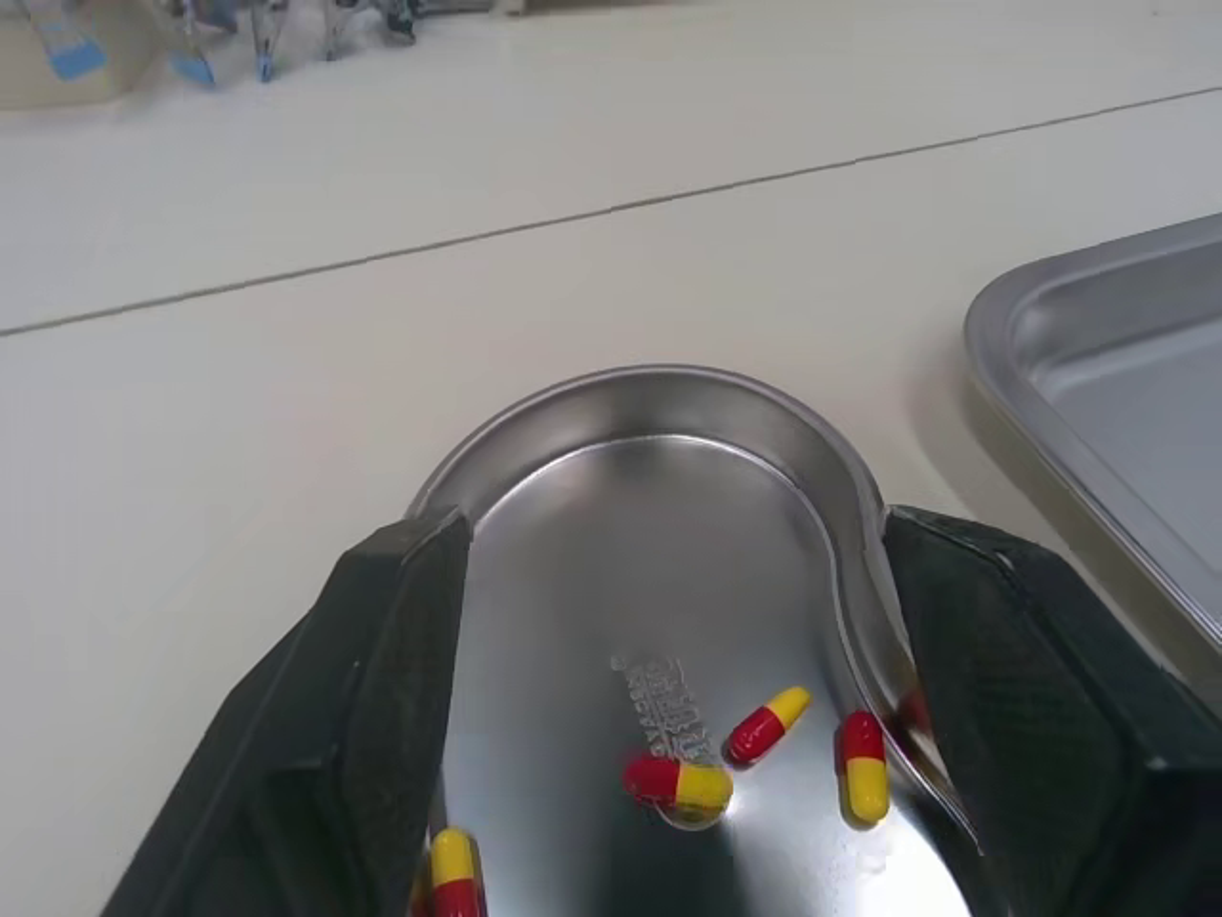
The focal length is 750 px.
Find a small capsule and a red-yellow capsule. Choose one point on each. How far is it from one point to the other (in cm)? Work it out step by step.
Small capsule: at (766, 726), depth: about 15.0 cm
Red-yellow capsule: at (663, 782), depth: about 14.7 cm
Difference in the image plane: about 2.3 cm
Depth difference = 15.0 - 14.7 = 0.3 cm
Total distance = sqrt(difference in the image plane^2 + depth difference^2) = sqrt(2.3^2 + 0.3^2) = 2.3 cm
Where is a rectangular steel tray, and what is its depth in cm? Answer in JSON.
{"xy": [1096, 342], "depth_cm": 22.7}
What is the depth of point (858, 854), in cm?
13.5
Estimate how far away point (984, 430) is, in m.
0.209
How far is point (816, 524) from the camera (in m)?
0.181
